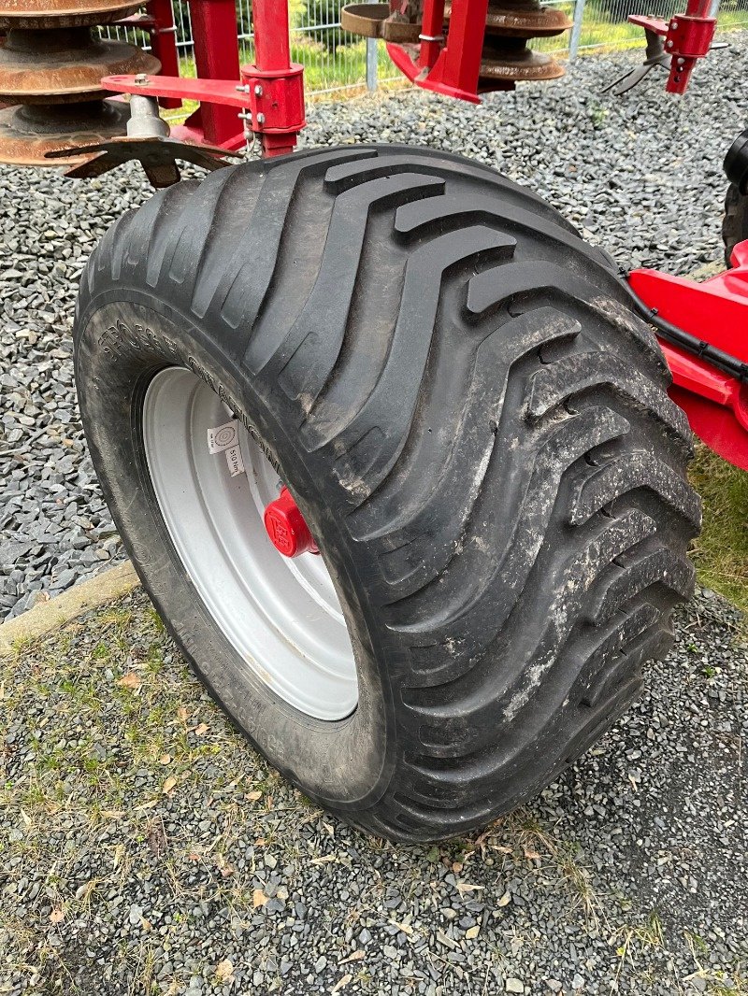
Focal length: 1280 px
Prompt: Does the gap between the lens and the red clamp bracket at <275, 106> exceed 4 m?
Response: no

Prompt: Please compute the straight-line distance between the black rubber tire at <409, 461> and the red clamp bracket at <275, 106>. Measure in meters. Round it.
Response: Straight line: 0.9 m.

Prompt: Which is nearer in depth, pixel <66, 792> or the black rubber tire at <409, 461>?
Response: The black rubber tire at <409, 461> is closest.

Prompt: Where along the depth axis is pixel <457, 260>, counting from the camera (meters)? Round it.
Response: Depth: 1.8 m.

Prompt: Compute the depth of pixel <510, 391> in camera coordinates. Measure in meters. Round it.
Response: It's 1.8 m away.

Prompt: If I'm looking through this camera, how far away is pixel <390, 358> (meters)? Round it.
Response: The depth is 1.8 m.

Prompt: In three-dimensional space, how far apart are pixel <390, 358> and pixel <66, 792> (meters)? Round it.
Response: They're about 1.1 m apart.

